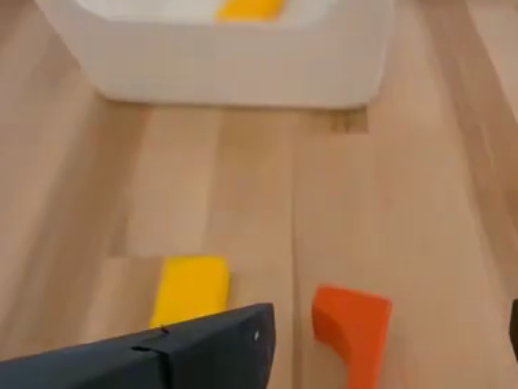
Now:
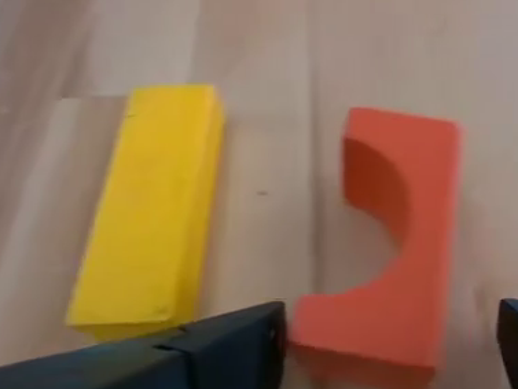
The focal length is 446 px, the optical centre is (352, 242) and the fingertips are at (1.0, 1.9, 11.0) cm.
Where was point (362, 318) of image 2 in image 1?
out of view
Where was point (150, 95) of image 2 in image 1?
[178, 264]
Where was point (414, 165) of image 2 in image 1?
[358, 329]
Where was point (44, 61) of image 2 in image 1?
[96, 226]
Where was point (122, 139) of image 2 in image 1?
[160, 299]
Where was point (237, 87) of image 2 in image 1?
[238, 253]
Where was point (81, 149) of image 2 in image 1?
[125, 299]
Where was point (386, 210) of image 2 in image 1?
[342, 348]
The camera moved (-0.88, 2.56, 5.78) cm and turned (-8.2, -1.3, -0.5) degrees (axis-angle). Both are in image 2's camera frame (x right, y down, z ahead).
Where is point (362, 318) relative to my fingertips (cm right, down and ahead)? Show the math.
In image 1: out of view, so can't triangulate
Depth by eye ≈ 8.6 cm
Right of the camera = (x − centre x) × depth / focal length = (362 − 352) × 8.6 / 446 = 0.2 cm
Down from the camera = (y − centre y) × depth / focal length = (318 − 242) × 8.6 / 446 = 1.5 cm
Offset = (right, down, depth) − fingertips = (0.2, 1.5, 8.6) − (1.0, 1.9, 11.0) = (-0.8, -0.4, -2.4) cm
Is that point where the fingertips would close? maybe
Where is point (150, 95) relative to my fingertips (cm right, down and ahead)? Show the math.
In image 1: (178, 264)
Lens distortion: small
Without the rotation = (178, 264) rotated by (8.2, 1.3, 0.5) degrees = (189, 199)
Disparity in y = 199 − 95 = 104 px
Pixels from centre = 199 − 242 = -43 px
Depth = (focal length × move down − pixels from centre × move ahead) / disparity = (446 × 2.56 − (-43) × 5.78) / 104 = (1141.76 − (-248.54)) / 104 = 1390.3 / 104 = 13.4 cm
Right of the camera = (x − centre x) × depth / focal length = (150 − 352) × 13.4 / 446 = -6.1 cm
Down from the camera = (y − centre y) × depth / focal length = (95 − 242) × 13.4 / 446 = -4.4 cm
Offset = (right, down, depth) − fingertips = (-6.1, -4.4, 13.4) − (1.0, 1.9, 11.0) = (-7.1, -6.3, 2.4) cm
Is that point where the fingertips would close? no
